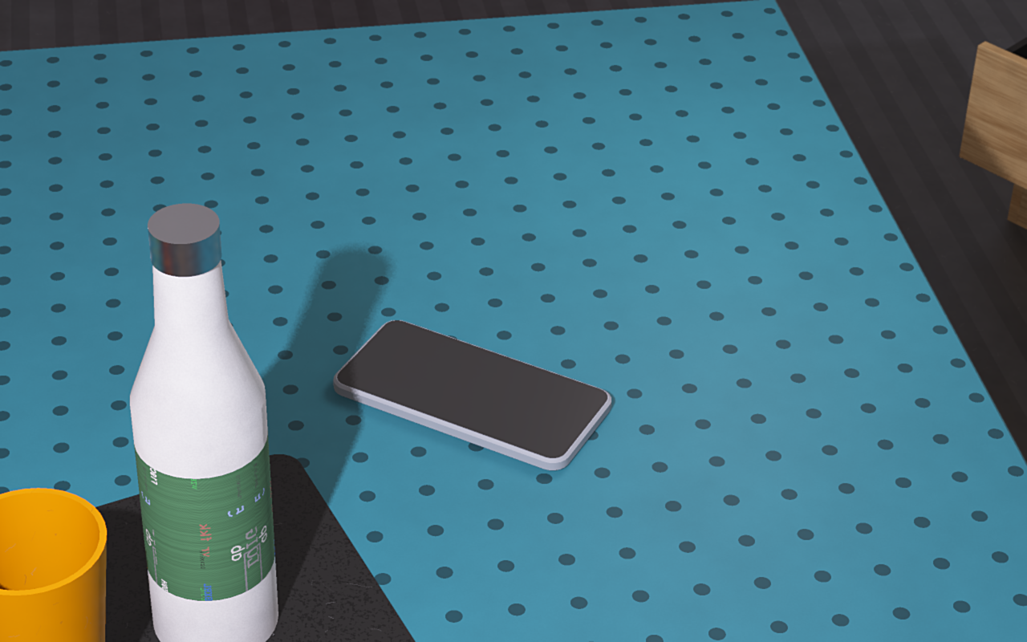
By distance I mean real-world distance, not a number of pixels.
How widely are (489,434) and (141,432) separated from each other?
24.8 centimetres

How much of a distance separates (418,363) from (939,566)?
0.30 metres

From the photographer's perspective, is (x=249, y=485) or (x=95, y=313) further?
(x=95, y=313)

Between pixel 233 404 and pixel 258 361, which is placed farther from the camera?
pixel 258 361

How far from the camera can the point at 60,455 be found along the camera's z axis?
1169 millimetres

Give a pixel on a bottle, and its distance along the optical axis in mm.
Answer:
(201, 448), 973 mm

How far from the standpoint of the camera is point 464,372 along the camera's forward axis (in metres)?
1.22

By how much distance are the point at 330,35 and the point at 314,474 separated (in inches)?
17.86

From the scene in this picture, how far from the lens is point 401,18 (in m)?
2.92

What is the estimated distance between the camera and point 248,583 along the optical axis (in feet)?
3.38

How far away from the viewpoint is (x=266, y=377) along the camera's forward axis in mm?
1224

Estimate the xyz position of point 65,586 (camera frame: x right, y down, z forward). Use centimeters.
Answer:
(-19.0, 11.2, 94.5)

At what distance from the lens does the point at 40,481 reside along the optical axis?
1152mm

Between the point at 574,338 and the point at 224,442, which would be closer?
the point at 224,442

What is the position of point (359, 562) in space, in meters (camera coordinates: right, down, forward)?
(-0.077, 0.120, 1.108)

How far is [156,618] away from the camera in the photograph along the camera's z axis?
1.06m

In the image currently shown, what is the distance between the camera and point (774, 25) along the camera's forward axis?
1546 millimetres

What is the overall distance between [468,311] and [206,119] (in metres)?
0.26
